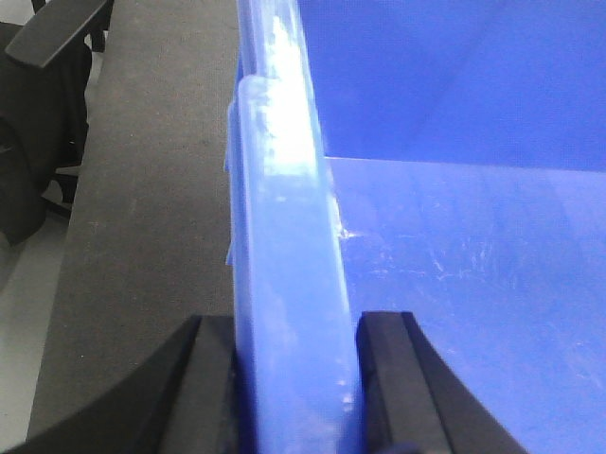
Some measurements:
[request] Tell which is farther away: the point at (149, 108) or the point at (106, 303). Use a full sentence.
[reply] Comparing the point at (106, 303) and the point at (149, 108), the more distant object is the point at (149, 108).
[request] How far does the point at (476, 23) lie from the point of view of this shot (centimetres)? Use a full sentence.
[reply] The image puts the point at (476, 23) at a depth of 25.2 centimeters.
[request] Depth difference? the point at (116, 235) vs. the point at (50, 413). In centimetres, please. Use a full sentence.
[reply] From the viewpoint, the point at (116, 235) is farther than the point at (50, 413) by approximately 10.7 centimeters.
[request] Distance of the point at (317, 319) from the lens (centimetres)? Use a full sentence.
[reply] The estimated depth of the point at (317, 319) from the camera is 8.6 centimeters.
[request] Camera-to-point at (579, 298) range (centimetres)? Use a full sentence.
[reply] The distance from the camera to the point at (579, 298) comes out to 33.1 centimeters.
